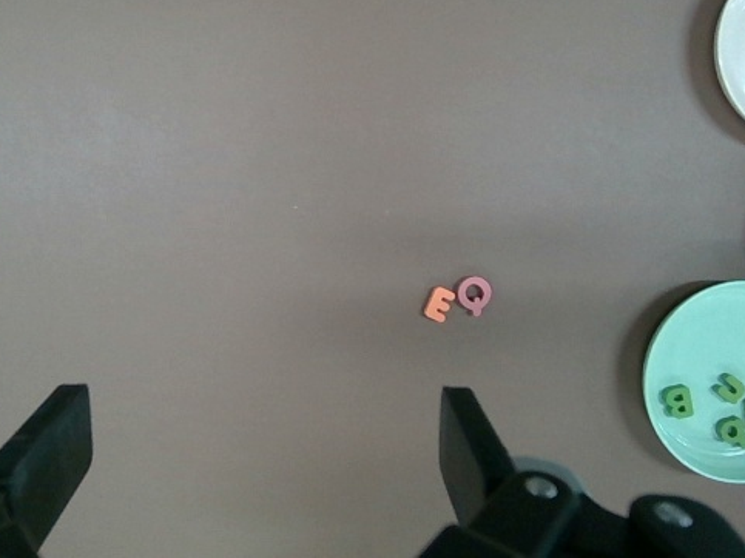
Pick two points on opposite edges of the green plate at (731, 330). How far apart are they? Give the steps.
Physical span ≈ 19.0 cm
Edges: (717, 285), (717, 478)
Span in pixels = 478 - 285 = 193 px
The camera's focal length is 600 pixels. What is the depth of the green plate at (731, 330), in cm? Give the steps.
Depth = focal length * physical span / span in pixels = 600 * 19.0 / 193 = 59.1 cm
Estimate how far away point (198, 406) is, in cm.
58.5
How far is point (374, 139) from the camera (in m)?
0.590
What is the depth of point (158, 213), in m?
0.582
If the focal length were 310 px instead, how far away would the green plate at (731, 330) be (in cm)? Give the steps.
Depth = focal length * physical span / span in pixels = 310 * 19.0 / 193 = 30.5 cm
